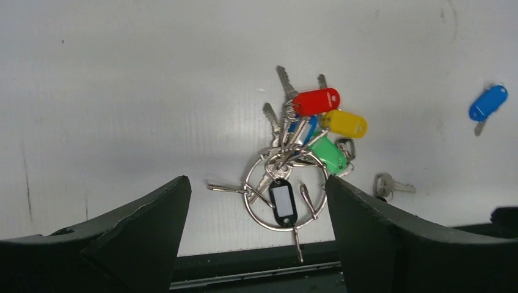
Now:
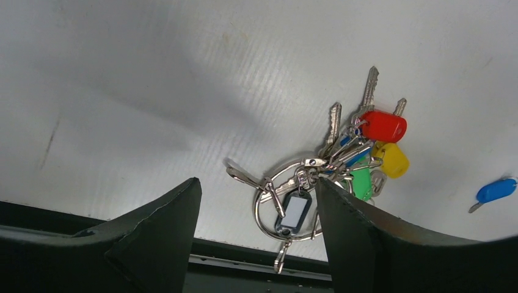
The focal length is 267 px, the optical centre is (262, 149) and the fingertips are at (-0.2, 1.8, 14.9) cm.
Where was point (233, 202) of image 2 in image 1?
[228, 212]
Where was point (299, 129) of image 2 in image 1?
[246, 135]
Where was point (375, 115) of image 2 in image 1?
[302, 97]
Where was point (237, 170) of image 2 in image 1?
[217, 185]
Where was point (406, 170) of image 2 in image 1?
[366, 125]
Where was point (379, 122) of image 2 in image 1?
[309, 100]
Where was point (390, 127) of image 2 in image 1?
[322, 99]
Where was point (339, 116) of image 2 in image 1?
[273, 112]
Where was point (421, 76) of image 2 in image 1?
[323, 52]
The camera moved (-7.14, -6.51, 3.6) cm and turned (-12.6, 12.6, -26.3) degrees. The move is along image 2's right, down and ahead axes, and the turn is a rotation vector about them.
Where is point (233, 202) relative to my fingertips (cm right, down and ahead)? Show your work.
Same point in image 1: (228, 212)
Lens distortion: small
Corrected for the turn = (228, 212) rotated by (12.6, -12.6, 26.3) degrees = (156, 120)
Parallax in y = 120 - 202 = -82 px
Pixels from centre = 120 - 149 = -29 px
Depth = (focal length × move down - pixels from centre × move ahead) / parallax = (267 × (-6.51) - (-29) × 3.6) / (-82) = (-1738.17 - (-104.4)) / (-82) = -1633.77 / (-82) = 19.9 cm
Right of the camera = (x - centre x) × depth / focal length = (233 - 262) × 19.9 / 267 = -2.2 cm
Down from the camera = (y - centre y) × depth / focal length = (202 - 149) × 19.9 / 267 = 4.0 cm
Offset = (right, down, depth) - fingertips = (-2.2, 4.0, 19.9) - (-0.2, 1.8, 14.9) = (-2.0, 2.2, 5.0) cm
Between the fingers? no
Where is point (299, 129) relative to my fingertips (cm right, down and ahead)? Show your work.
Same point in image 1: (246, 135)
Lens distortion: small
Corrected for the turn = (246, 135) rotated by (12.6, -12.6, 26.3) degrees = (208, 55)
Parallax in x = 208 - 299 = -91 px
Pixels from centre = 208 - 262 = -54 px
Depth = (focal length × move right - pixels from centre × move ahead) / parallax = (267 × (-7.14) - (-54) × 3.6) / (-91) = (-1906.38 - (-194.4)) / (-91) = -1711.98 / (-91) = 18.8 cm
Right of the camera = (x - centre x) × depth / focal length = (299 - 262) × 18.8 / 267 = 2.6 cm
Down from the camera = (y - centre y) × depth / focal length = (129 - 149) × 18.8 / 267 = -1.4 cm
Offset = (right, down, depth) - fingertips = (2.6, -1.4, 18.8) - (-0.2, 1.8, 14.9) = (2.8, -3.2, 3.9) cm
Between the fingers? no
